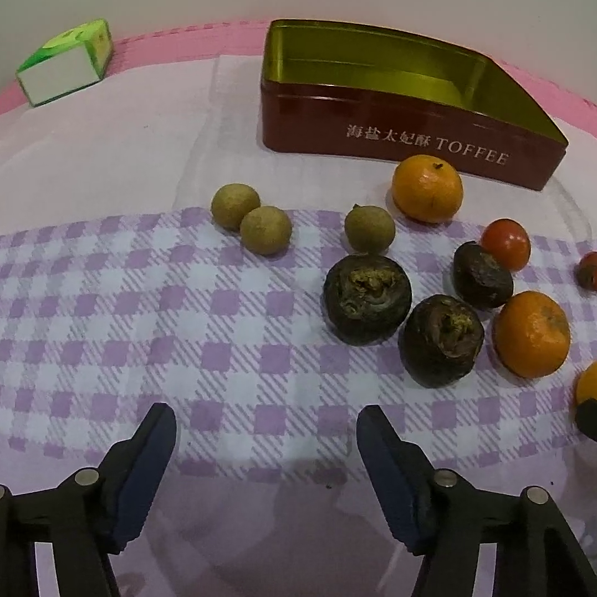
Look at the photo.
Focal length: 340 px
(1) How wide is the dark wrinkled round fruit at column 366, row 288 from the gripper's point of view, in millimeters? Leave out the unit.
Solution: 37
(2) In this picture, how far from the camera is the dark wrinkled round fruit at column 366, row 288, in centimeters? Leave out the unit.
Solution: 13.3
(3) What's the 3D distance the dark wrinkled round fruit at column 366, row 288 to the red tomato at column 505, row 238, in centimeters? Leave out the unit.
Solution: 9.2
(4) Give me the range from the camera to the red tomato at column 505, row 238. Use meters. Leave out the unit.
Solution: 0.145
